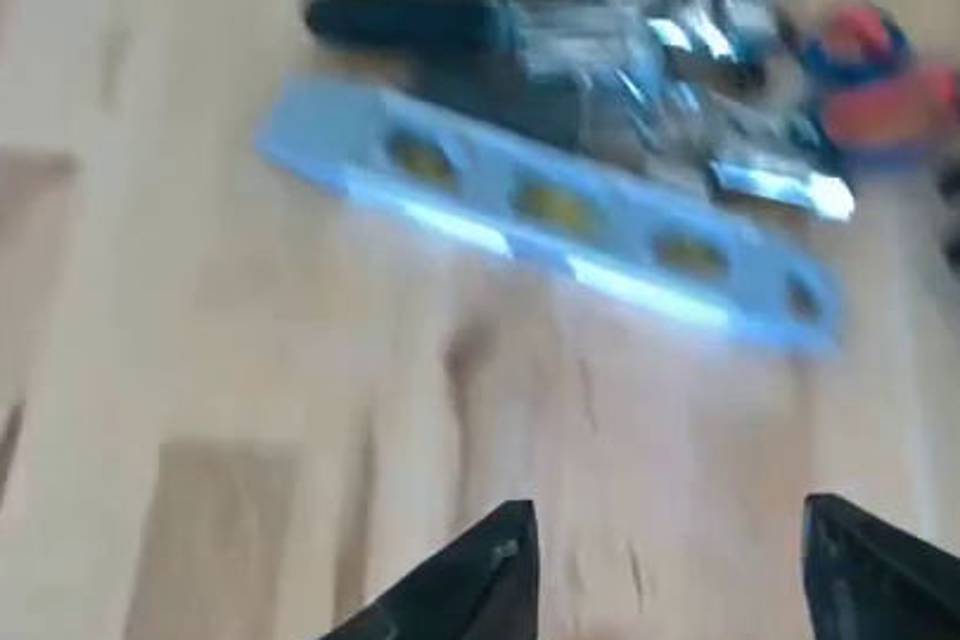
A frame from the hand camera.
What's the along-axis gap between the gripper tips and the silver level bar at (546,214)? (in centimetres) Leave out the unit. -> 20
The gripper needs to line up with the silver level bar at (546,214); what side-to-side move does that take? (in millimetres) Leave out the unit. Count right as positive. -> -28
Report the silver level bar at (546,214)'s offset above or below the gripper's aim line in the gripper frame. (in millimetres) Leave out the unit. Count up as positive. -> 23
